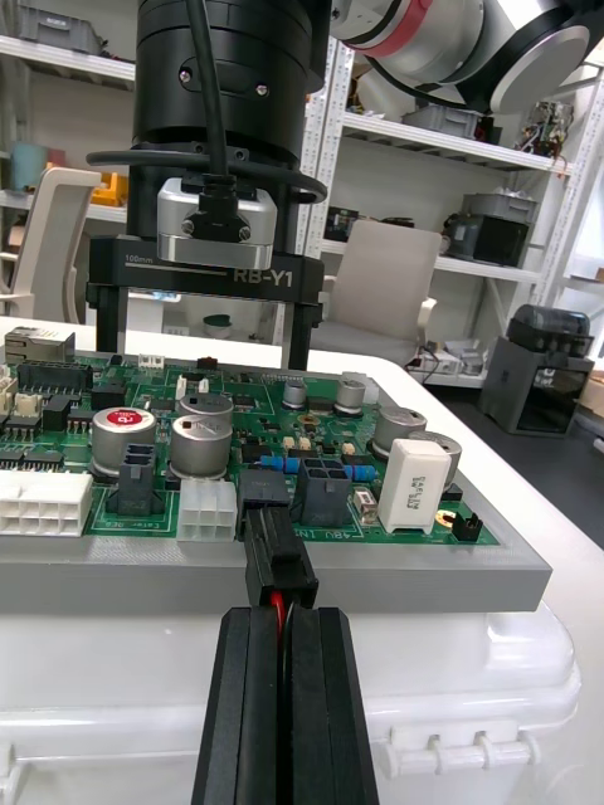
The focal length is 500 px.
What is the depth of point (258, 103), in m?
0.211
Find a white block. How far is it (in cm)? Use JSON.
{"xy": [414, 482], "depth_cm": 13.4}
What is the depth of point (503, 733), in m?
0.151
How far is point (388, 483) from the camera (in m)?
0.141
